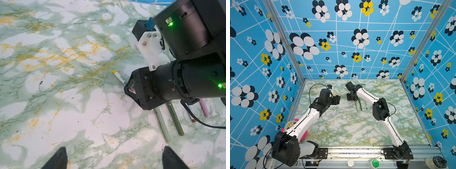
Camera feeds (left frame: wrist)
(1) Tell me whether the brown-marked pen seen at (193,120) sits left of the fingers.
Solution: no
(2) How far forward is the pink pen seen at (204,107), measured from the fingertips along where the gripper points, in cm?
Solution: 23.3 cm
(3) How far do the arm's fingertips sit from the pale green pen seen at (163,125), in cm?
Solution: 25.0 cm
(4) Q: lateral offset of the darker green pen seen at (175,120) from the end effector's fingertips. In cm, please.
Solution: right by 15.0 cm
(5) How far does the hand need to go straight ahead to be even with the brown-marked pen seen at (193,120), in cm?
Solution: 19.9 cm
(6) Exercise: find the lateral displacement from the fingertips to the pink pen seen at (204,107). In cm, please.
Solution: right by 24.9 cm
